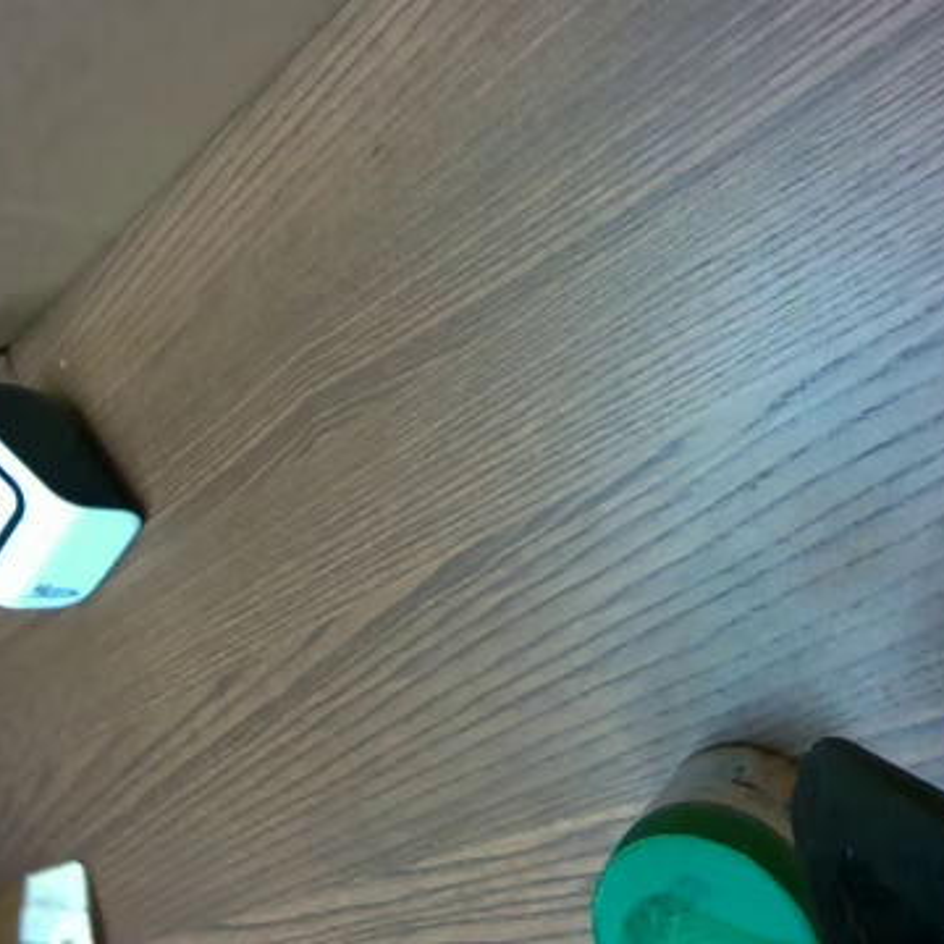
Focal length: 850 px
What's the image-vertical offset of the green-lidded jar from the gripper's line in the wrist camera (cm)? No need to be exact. 14 cm down.
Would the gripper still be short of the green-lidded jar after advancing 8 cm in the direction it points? Yes.
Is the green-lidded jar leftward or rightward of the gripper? Right.
